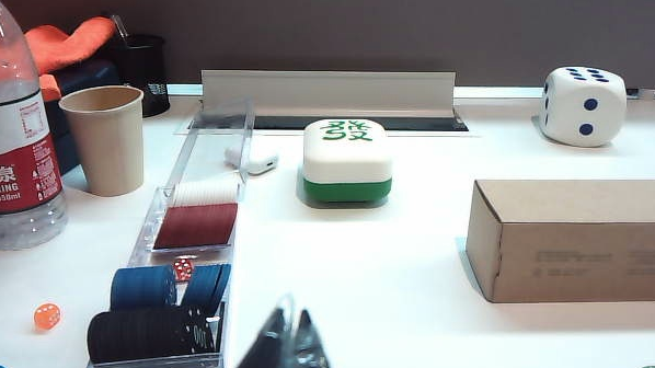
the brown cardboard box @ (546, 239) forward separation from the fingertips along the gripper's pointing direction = 7.9 in
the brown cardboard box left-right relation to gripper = right
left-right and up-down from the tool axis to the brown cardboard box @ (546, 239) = right: 5.9 in / down: 6.0 in
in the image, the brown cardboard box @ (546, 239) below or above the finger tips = above
